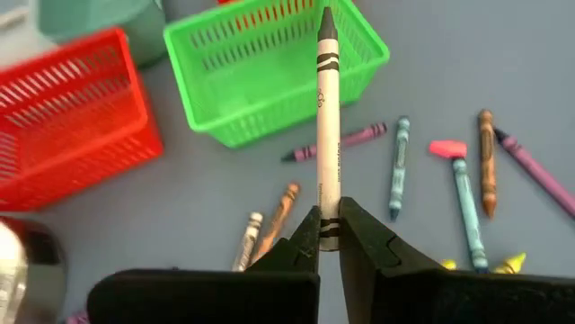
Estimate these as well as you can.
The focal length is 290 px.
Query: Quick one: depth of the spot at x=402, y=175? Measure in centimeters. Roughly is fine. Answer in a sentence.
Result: From the lens, the spot at x=402, y=175 is about 22 centimeters away.
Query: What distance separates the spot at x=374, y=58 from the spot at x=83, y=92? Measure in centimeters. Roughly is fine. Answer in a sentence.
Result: In the real scene, the spot at x=374, y=58 and the spot at x=83, y=92 are separated by 26 centimeters, point to point.
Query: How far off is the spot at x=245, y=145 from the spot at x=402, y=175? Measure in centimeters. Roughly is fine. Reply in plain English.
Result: Straight-line distance, the spot at x=402, y=175 to the spot at x=245, y=145: 13 centimeters.
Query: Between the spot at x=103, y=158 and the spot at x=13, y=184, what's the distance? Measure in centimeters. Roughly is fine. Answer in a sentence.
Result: As the crow flies, the spot at x=103, y=158 to the spot at x=13, y=184 is 6 centimeters.
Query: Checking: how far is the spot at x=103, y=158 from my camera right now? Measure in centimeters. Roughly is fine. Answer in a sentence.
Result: Relative to the camera, the spot at x=103, y=158 sits at a depth of 22 centimeters.
